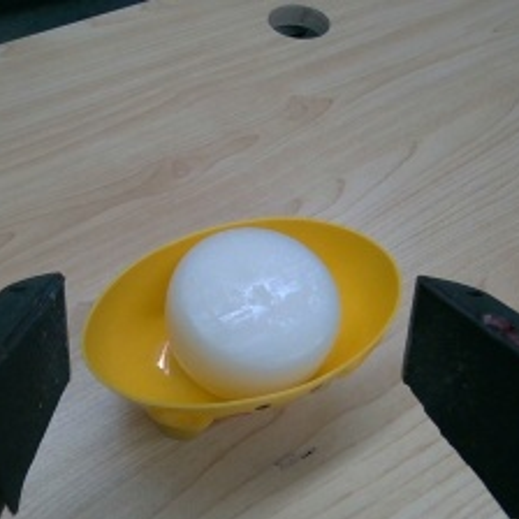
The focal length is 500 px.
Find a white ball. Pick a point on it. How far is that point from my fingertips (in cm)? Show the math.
Where the fingertips would meet: pixel (230, 311), depth ≈ 11.4 cm
White ball: pixel (253, 306), depth ≈ 17.9 cm
Ahead = object depth - fingertip depth = 17.9 - 11.4 = 6.5 cm
Right of the fingertips ≈ 1.4 cm
Down from the fingertips ≈ 0.3 cm
Distance = sqrt(ahead^2 + right^2 + down^2) = sqrt(6.5^2 + 1.4^2 + 0.3^2) = 6.7 cm
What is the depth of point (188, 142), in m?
0.320
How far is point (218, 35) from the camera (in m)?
0.387
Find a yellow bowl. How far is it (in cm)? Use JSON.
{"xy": [362, 272], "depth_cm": 21.1}
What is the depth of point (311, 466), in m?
0.212
